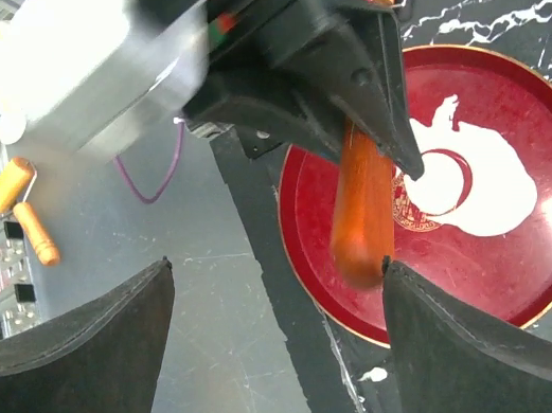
Prompt: What advance is still needed to bring the fingertips level with the wooden rolling pin at x=362, y=236? Tell me briefly.
Response: The wooden rolling pin at x=362, y=236: 0.9 centimetres.

Prompt: Left or right: where is the wooden rolling pin at x=362, y=236 relative to the jaws? Answer in a sentence.
Response: Pretty sure it's right.

Prompt: depth of the red plate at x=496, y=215
Tell me briefly.
Response: Depth: 42.9 centimetres.

Prompt: how far is the red plate off the gripper centerline, left or right? Tell me briefly.
Response: Just about 21.0 centimetres to the right.

